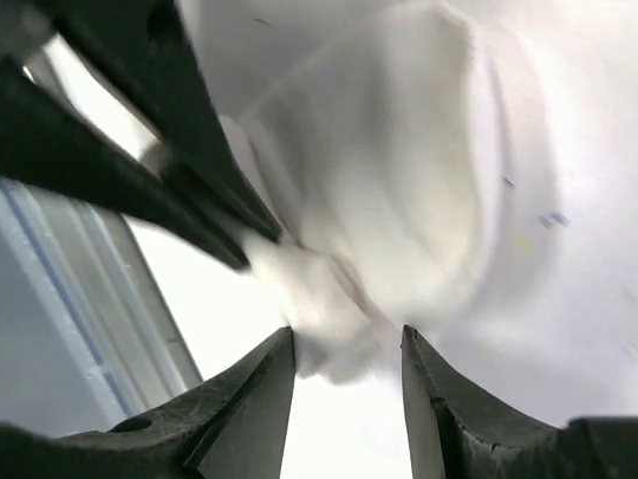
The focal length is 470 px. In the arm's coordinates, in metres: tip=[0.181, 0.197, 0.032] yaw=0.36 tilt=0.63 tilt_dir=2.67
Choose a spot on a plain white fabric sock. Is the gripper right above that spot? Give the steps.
Plain white fabric sock: pixel (373, 141)
Where the gripper would land: (347, 339)
Offset right in the image ≈ 0.000 m
Offset up in the image ≈ 0.059 m
Image right, in the arm's axes = (cos(yaw), sin(yaw)) = (cos(0.36), sin(0.36)) = (0.936, 0.352)
Image up, in the arm's axes = (-sin(yaw), cos(yaw)) = (-0.352, 0.936)
Move = offset right · image right + offset up · image up = 0.000 · (0.936, 0.352) + 0.059 · (-0.352, 0.936) = (-0.021, 0.055) m
Goal = tip + move = (0.181, 0.197) + (-0.021, 0.055) = (0.160, 0.252) m
Distance to move = √((-0.021)² + 0.055²) = 0.059 m
Lined up (within 0.02 m)? 0.059 ≥ 0.02, so no
